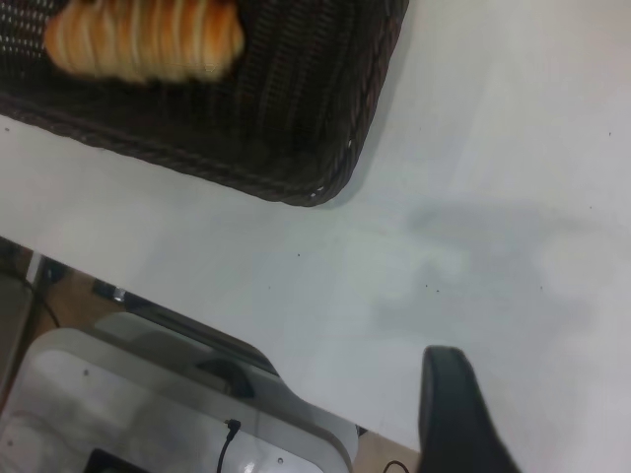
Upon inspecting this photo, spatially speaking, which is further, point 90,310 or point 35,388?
point 90,310

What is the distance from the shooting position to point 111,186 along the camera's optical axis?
515 mm

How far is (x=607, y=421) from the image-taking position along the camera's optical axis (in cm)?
46.3

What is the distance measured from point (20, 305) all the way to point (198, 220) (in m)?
1.158

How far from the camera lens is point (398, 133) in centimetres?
48.0

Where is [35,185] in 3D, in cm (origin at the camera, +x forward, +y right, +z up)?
(52.5, -23.9, 4.9)

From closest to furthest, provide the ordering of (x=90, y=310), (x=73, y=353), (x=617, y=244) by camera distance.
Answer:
(x=617, y=244) → (x=73, y=353) → (x=90, y=310)

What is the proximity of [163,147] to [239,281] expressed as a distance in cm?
14.4

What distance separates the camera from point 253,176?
0.398 m

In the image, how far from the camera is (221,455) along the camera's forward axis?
2.681 ft

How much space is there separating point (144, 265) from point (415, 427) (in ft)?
0.859

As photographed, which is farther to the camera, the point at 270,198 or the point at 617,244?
the point at 617,244

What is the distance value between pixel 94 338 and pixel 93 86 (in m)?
0.495

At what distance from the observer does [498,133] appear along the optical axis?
18.48 inches

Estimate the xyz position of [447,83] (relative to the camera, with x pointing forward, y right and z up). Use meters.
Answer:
(0.474, 0.108, 0.125)

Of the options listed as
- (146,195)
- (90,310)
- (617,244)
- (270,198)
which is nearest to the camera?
(270,198)

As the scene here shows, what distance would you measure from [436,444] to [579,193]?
0.422 meters

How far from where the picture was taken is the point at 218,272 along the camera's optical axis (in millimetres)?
505

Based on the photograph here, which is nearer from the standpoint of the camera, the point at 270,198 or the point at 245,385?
the point at 270,198

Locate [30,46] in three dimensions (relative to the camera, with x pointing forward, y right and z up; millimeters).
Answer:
(485, -224, 156)

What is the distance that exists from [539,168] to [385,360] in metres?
0.193

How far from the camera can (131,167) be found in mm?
512

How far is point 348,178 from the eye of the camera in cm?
39.3
